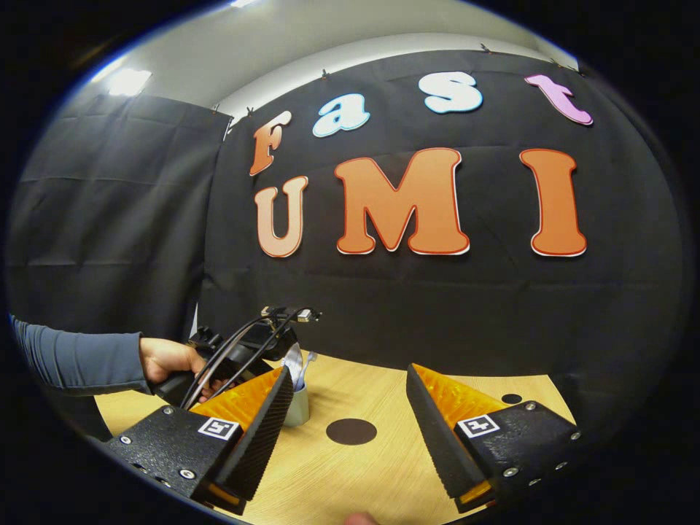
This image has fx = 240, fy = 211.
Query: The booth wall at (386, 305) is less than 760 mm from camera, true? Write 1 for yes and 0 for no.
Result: 1
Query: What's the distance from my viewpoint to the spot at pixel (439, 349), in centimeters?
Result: 52.2 cm
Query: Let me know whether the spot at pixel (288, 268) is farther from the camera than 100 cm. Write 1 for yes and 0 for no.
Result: 0
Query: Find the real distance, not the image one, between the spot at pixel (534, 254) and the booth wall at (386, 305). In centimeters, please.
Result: 38.8 cm
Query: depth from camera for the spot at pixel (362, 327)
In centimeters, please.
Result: 62.7 cm
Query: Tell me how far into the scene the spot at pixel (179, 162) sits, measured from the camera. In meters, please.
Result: 0.768 m
